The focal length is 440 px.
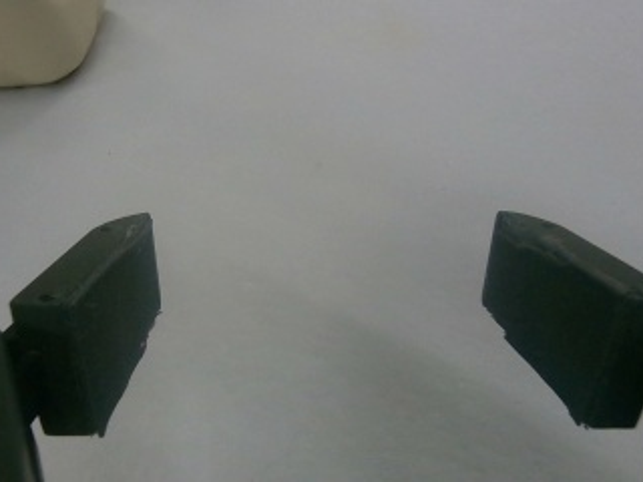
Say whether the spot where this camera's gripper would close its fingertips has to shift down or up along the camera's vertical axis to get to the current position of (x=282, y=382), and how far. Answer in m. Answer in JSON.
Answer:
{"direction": "down", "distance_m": 0.036}

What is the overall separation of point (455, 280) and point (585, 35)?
0.509 ft

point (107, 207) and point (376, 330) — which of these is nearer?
point (376, 330)

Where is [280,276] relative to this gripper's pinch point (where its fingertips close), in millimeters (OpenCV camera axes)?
(-15, 6, 37)

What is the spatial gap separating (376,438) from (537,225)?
7.3cm

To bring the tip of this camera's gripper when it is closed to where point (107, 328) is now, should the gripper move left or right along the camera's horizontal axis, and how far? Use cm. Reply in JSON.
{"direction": "left", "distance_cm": 3.8}

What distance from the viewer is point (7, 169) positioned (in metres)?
0.176

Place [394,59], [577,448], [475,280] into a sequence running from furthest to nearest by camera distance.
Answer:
[394,59] → [475,280] → [577,448]

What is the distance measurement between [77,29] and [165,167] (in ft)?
0.281

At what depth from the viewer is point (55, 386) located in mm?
66

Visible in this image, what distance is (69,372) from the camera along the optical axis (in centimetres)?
6.6

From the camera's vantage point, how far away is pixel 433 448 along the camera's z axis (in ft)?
0.401

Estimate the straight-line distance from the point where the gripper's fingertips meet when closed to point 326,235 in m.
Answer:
0.047

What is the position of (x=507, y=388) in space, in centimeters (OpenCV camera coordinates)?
(5.4, 4.3, 13.1)

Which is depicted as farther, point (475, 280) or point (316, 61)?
point (316, 61)

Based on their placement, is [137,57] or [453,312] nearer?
[453,312]

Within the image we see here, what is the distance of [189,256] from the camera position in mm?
154

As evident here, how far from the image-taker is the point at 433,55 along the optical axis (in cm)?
21.2

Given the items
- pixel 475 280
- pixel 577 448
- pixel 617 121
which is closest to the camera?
pixel 577 448

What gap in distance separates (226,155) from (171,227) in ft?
0.130

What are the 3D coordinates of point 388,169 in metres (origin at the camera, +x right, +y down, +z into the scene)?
(0.026, -0.028, 0.175)

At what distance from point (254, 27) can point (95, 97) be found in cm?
8.9

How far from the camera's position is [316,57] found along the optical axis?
0.700 ft

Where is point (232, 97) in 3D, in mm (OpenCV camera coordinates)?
(-41, -66, 199)

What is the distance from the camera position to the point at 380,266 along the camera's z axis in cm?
15.3

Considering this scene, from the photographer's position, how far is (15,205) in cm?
16.6

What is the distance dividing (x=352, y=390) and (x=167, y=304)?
0.067 meters
